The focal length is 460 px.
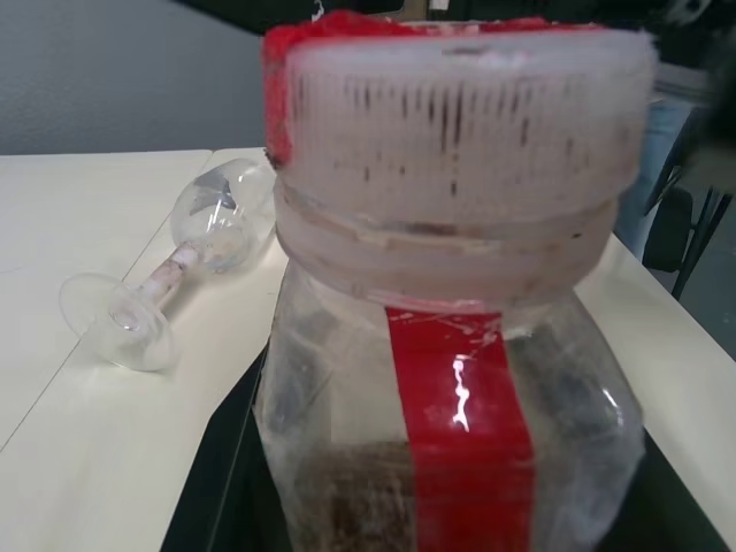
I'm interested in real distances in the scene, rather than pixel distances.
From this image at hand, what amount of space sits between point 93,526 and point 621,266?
36.1cm

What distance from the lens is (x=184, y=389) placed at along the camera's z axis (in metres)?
0.255

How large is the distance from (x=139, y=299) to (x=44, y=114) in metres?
0.570

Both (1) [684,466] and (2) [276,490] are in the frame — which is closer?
(2) [276,490]

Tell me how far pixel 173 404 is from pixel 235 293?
9.5 centimetres

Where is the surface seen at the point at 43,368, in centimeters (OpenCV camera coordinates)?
(-19.9, 5.5, 27.3)

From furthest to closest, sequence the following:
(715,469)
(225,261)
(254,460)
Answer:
(225,261)
(715,469)
(254,460)

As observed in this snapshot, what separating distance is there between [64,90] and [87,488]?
2.139 feet

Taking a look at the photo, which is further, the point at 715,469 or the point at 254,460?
the point at 715,469

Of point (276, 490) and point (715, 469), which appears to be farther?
point (715, 469)

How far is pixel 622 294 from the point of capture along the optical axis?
0.308 meters

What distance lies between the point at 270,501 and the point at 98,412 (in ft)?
0.763

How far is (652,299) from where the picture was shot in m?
0.303

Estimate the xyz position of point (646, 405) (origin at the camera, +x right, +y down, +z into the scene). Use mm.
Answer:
(146, 67, 236)

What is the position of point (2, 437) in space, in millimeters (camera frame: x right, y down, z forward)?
(-193, 84, 236)

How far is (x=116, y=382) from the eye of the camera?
0.262 metres

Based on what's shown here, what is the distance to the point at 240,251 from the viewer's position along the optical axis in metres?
0.356

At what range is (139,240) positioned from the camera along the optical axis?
39.2 centimetres

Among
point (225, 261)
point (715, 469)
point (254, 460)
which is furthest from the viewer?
point (225, 261)

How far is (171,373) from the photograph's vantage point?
26.6 centimetres

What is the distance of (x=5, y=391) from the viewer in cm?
26.1

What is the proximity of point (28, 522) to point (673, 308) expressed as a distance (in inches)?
14.77

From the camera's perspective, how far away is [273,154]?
61mm
